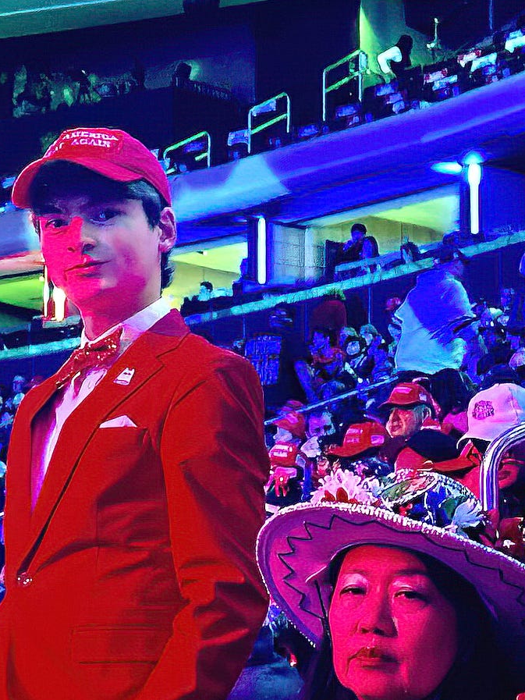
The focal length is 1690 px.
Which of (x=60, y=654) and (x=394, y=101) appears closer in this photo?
(x=60, y=654)

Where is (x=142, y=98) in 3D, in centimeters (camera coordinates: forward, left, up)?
(2081, 148, 309)

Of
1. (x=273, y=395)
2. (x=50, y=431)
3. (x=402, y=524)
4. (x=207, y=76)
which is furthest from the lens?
(x=207, y=76)

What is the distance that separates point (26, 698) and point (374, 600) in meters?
0.49

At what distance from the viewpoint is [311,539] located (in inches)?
85.4

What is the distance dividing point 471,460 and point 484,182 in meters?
13.9

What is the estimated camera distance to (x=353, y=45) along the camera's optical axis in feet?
69.1

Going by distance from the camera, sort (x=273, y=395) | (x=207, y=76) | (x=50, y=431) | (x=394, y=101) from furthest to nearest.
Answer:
(x=207, y=76), (x=394, y=101), (x=273, y=395), (x=50, y=431)

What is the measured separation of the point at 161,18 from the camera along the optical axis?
74.1 feet

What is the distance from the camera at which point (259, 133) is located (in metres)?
19.4

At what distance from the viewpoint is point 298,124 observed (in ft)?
65.9

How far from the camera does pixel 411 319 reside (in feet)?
28.4

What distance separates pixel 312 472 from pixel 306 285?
28.5 ft

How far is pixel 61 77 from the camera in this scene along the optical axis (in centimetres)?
2273

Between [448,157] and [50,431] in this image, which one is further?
[448,157]

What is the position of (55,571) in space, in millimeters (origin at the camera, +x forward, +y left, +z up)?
(2246, 277, -297)

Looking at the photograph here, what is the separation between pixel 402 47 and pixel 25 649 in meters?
17.4

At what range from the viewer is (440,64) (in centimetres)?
1827

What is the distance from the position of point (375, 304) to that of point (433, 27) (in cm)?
959

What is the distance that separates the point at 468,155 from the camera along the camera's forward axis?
17.6m

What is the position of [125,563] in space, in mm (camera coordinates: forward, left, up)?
(2237, 183, -284)

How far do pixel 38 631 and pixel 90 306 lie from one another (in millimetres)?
490

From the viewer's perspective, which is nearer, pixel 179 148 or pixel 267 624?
pixel 267 624
